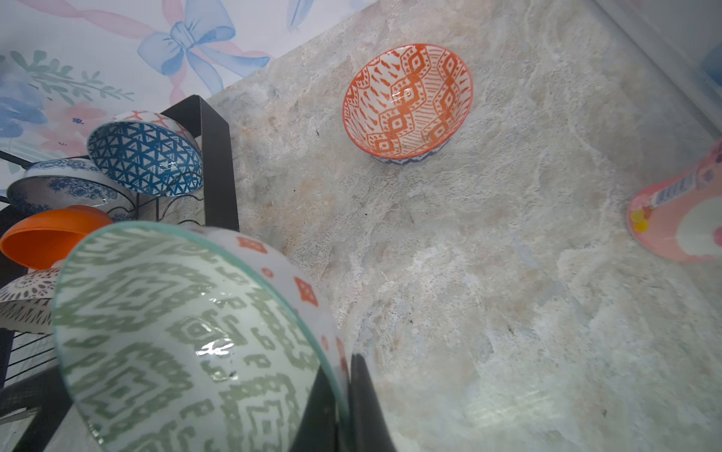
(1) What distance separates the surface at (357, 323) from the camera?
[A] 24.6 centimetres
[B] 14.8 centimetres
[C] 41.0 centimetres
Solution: A
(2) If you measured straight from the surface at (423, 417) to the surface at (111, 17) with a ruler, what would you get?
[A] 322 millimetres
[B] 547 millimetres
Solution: B
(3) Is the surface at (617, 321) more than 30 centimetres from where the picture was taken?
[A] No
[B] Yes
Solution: A
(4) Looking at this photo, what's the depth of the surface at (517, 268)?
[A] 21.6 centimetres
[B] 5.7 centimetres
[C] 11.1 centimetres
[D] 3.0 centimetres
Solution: A
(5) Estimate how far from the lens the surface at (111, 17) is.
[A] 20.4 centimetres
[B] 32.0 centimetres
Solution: B
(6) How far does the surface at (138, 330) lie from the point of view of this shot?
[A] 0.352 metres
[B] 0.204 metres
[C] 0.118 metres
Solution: C
